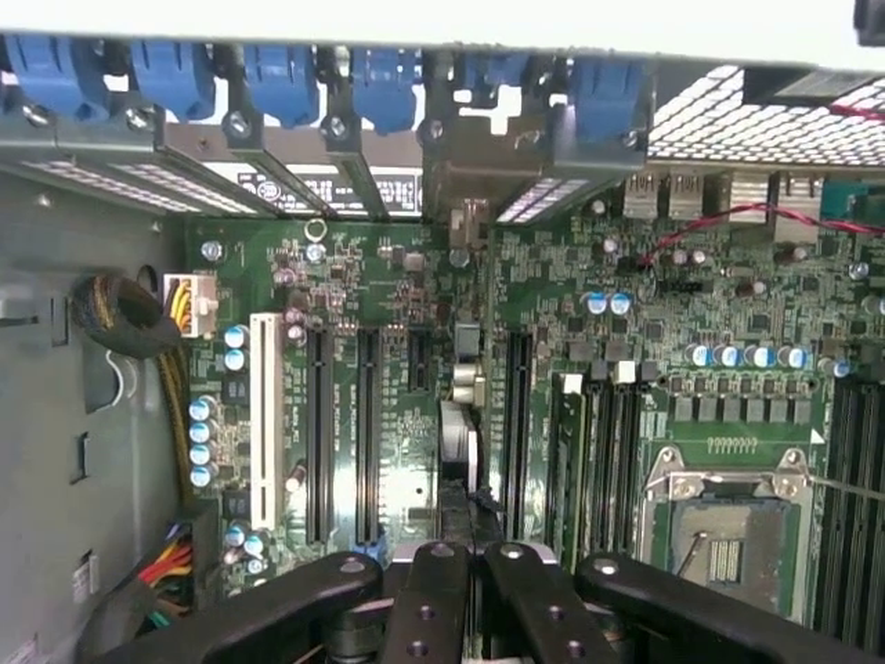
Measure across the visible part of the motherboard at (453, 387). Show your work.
Actual size ≈ 27.2 cm
Opposite edges: (193, 374), (832, 407)
Size in pixels = sqrt((832 - 193)^2 + (407 - 374)^2) = 640 px
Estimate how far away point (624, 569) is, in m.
0.100
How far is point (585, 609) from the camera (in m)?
0.085
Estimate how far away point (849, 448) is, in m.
0.233
